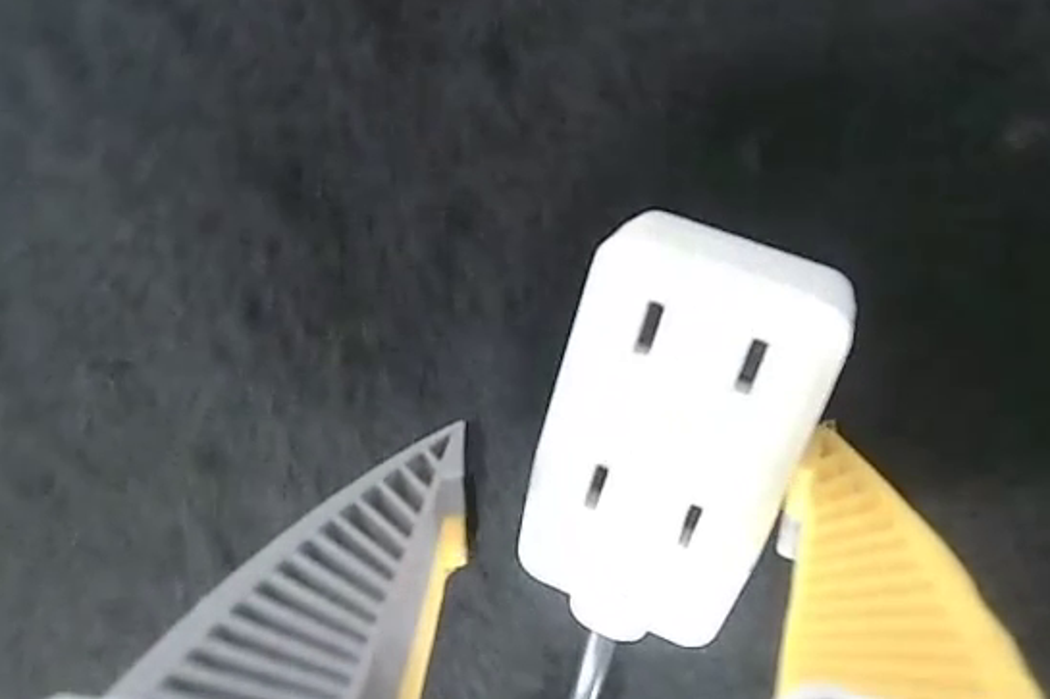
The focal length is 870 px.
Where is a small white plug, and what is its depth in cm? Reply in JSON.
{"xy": [706, 353], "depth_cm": 9.9}
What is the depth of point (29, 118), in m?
0.16
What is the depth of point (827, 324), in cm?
9.3
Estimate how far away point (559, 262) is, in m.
0.13
